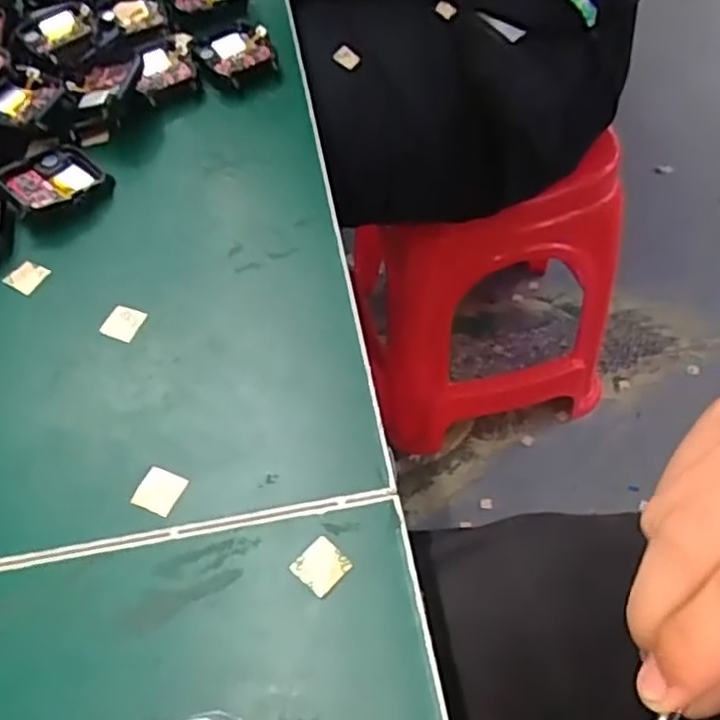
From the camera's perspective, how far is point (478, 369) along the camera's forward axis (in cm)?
117.6

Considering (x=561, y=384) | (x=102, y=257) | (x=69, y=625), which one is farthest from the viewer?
(x=561, y=384)

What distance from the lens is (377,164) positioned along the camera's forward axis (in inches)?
23.72

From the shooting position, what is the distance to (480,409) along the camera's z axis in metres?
1.00

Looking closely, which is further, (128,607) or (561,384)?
(561,384)

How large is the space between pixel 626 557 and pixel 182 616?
21.1 cm

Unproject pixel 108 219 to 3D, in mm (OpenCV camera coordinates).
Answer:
(-118, -66, 336)

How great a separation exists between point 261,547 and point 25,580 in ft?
0.27

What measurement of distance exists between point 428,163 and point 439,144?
0.071ft

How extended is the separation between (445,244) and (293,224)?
1.686 feet

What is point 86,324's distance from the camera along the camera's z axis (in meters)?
0.30

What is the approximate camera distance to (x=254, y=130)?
1.183ft

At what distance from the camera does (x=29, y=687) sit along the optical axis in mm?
210

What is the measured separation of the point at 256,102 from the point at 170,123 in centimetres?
4.5

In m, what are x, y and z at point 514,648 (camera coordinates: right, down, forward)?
(0.065, 0.122, 0.290)

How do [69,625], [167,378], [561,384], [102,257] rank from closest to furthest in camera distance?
[69,625] → [167,378] → [102,257] → [561,384]

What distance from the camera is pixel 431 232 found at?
79.8 centimetres

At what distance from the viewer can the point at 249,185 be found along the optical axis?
338mm

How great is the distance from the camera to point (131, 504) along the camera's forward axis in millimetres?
245

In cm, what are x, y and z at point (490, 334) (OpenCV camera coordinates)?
(22.7, -4.3, 124.2)

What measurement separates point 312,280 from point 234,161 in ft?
0.29

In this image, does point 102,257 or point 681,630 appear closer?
point 681,630

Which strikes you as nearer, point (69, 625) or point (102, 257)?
point (69, 625)
